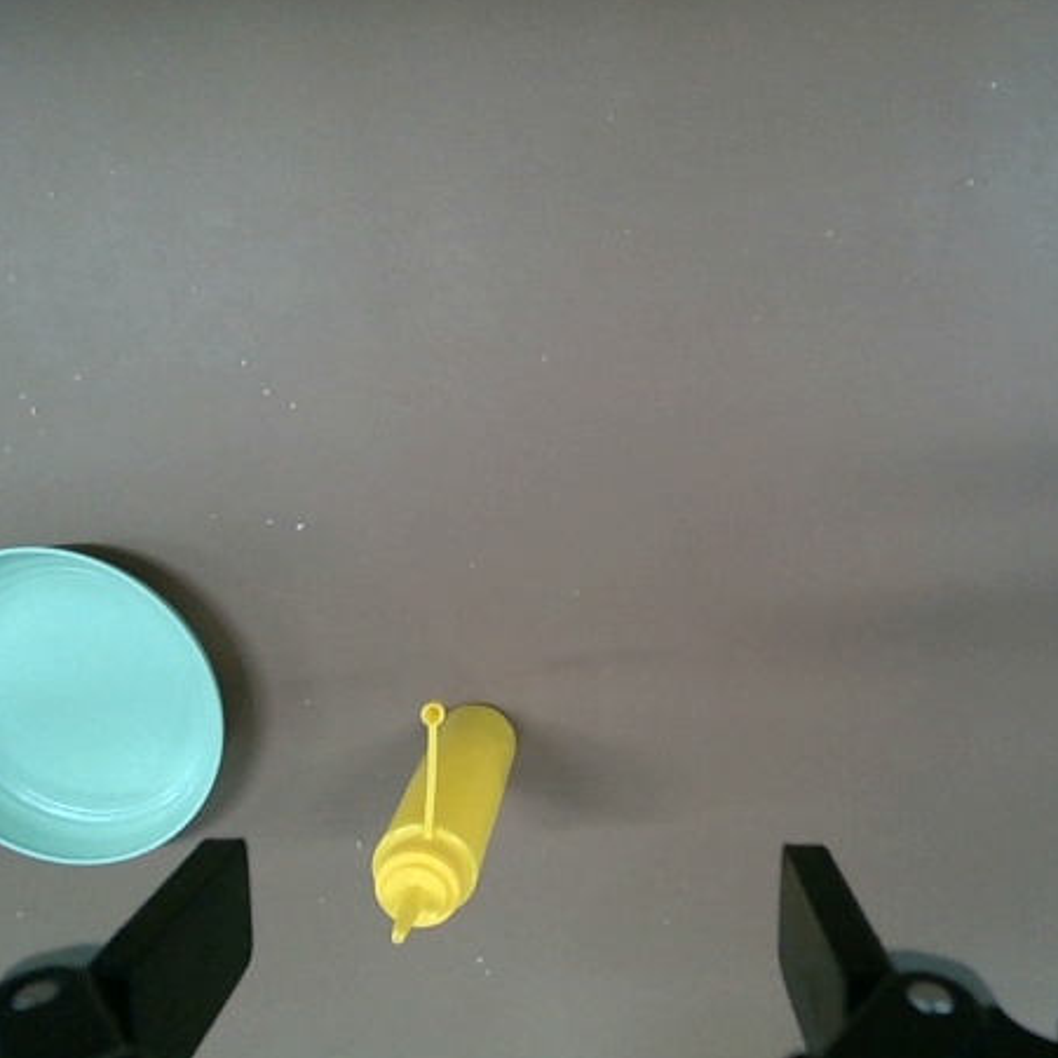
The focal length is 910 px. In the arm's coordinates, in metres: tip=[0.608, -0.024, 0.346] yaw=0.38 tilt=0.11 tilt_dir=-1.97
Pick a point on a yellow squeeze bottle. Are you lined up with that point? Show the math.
Yellow squeeze bottle: pixel (430, 852)
Where the gripper would land: (607, 521)
Offset right in the image ≈ -0.042 m
Offset up in the image ≈ -0.053 m
Image right, in the arm's axes = (cos(yaw), sin(yaw)) = (cos(0.38), sin(0.38)) = (0.929, 0.371)
Image up, in the arm's axes = (-sin(yaw), cos(yaw)) = (-0.371, 0.929)
Move = offset right × image right + offset up × image up = -0.042 × (0.929, 0.371) + (-0.053) × (-0.371, 0.929) = (-0.019, -0.065) m
Goal = tip + move = (0.608, -0.024) + (-0.019, -0.065) = (0.589, -0.089) m
Distance to move = √((-0.019)² + (-0.065)²) = 0.068 m
Lined up (within 0.02 m)? 0.068 ≥ 0.02, so no
